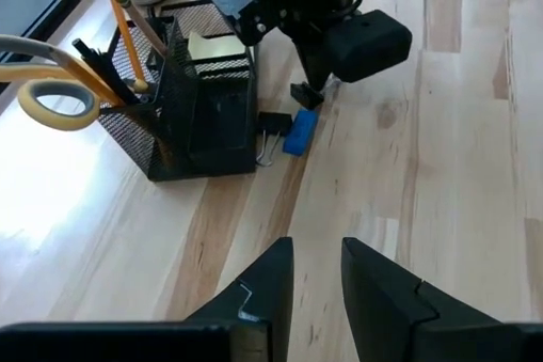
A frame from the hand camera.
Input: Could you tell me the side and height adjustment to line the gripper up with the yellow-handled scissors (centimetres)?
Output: Left: 15.4 cm; up: 5.1 cm.
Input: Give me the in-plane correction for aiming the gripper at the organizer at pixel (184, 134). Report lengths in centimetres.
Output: Left: 10.6 cm; up: 0.2 cm.
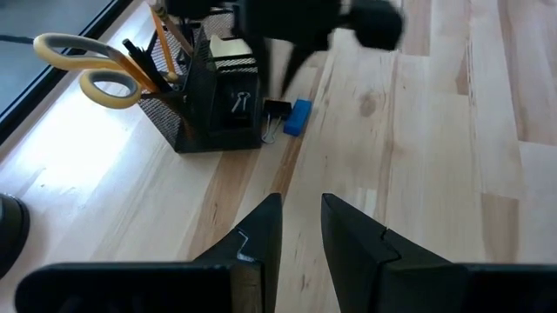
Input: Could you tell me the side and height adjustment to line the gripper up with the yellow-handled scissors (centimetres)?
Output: Left: 14.4 cm; up: 4.7 cm.
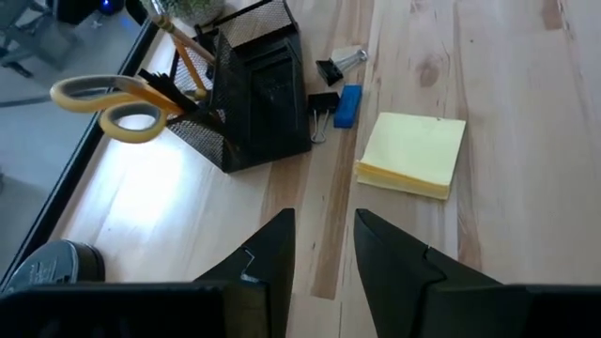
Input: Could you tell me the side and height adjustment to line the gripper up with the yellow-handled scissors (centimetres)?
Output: Left: 13.4 cm; up: 2.7 cm.
